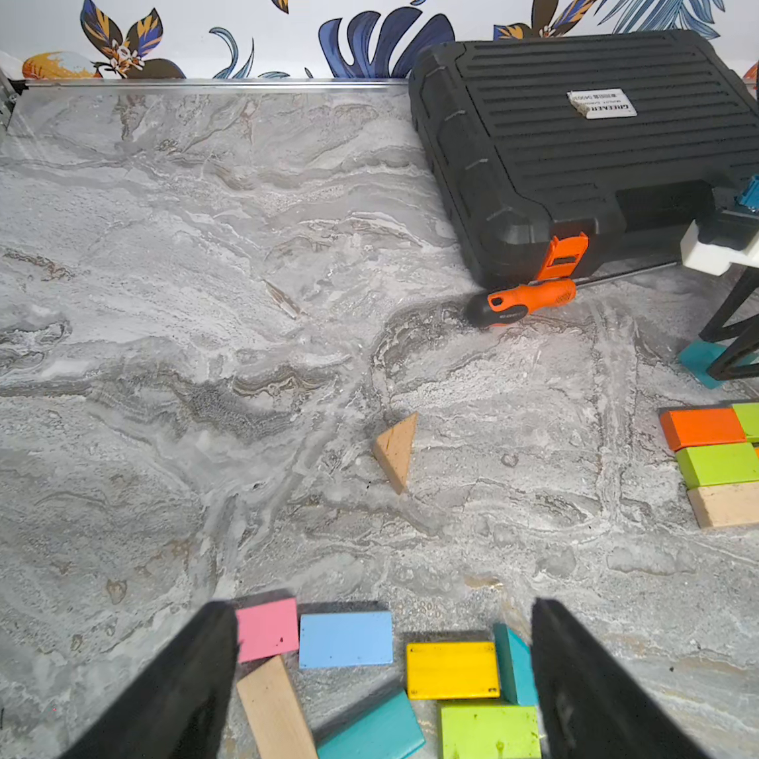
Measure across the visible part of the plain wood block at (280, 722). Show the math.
Real size ~ 3.1 cm
Edges: (253, 732), (302, 715)
Size in pixels = sqrt((302 - 253)**2 + (732 - 715)**2) = 52 px
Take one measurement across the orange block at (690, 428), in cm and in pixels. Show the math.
Real size ~ 6.7 cm
Edges: (664, 432), (739, 421)
Size in pixels = sqrt((739 - 664)**2 + (432 - 421)**2) = 76 px
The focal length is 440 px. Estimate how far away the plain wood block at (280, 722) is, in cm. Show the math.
Depth = focal length * real size / size in pixels = 440 * 3.1 / 52 = 26.2 cm
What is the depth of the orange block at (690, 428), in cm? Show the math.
Depth = focal length * real size / size in pixels = 440 * 6.7 / 76 = 38.8 cm
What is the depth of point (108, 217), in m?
0.443
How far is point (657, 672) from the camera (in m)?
0.306
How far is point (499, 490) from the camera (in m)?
0.352
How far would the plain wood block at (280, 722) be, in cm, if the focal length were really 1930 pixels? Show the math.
Depth = focal length * real size / size in pixels = 1930 * 3.1 / 52 = 115.1 cm
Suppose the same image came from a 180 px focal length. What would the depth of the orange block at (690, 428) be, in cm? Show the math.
Depth = focal length * real size / size in pixels = 180 * 6.7 / 76 = 15.9 cm
